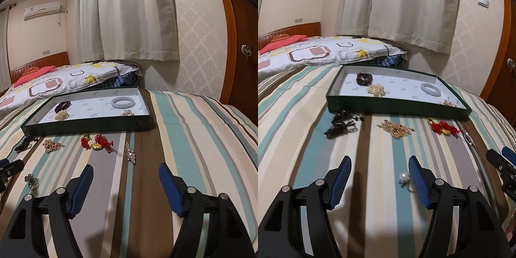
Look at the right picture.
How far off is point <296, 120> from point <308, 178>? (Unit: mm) 115 mm
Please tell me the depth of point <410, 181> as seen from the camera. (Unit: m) 0.140 m
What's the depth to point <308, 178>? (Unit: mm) 114 mm
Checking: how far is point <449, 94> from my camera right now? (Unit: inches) 13.4 in
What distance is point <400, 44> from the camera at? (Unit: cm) 91.8 cm
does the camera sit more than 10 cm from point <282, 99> Yes
